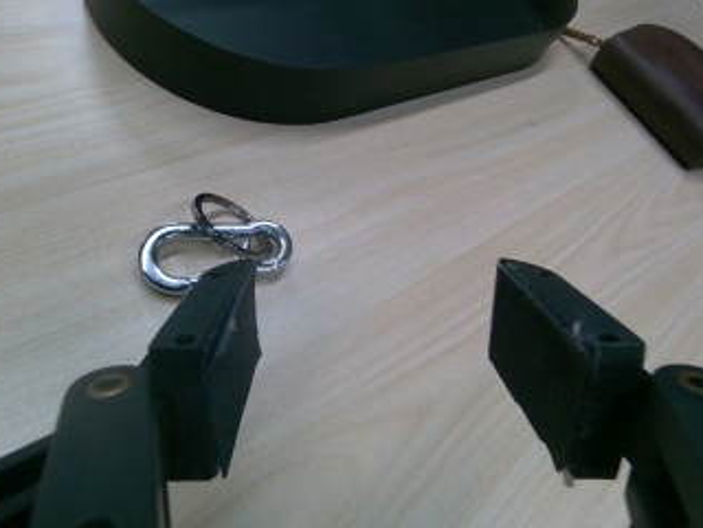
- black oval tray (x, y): (x=326, y=82)
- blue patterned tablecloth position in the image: not in the image
